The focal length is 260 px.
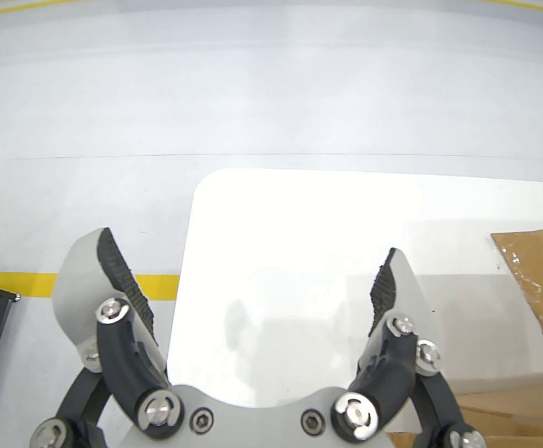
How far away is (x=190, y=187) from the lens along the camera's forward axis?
3.822 feet

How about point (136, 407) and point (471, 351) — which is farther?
point (471, 351)

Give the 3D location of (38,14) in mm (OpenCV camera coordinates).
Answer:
(-1842, -1673, 1880)

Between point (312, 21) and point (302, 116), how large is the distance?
36.73 inches

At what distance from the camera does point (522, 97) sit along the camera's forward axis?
156.7 centimetres

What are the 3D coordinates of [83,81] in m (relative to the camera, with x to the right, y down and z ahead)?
(-1.117, -0.856, 1.492)

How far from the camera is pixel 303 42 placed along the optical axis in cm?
171.3

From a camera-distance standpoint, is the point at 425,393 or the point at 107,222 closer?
the point at 425,393

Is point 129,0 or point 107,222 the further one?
point 129,0

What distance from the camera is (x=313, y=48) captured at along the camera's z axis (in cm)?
168.4

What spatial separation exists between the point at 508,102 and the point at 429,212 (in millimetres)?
1782

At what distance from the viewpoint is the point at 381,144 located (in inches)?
52.42

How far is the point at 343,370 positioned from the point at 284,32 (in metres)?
2.054

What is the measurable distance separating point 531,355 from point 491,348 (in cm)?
5.0

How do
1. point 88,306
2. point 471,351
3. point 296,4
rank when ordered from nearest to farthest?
point 88,306, point 471,351, point 296,4

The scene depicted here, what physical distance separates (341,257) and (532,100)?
6.803 ft

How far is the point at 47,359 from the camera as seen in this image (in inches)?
31.83

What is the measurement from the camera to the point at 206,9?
1.883 meters

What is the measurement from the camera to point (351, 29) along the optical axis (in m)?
1.801

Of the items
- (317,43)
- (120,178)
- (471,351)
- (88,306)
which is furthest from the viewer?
(317,43)

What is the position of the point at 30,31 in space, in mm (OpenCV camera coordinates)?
(-1789, -1449, 1766)

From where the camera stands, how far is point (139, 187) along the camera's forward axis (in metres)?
1.155

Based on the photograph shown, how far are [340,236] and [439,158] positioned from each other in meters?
1.259
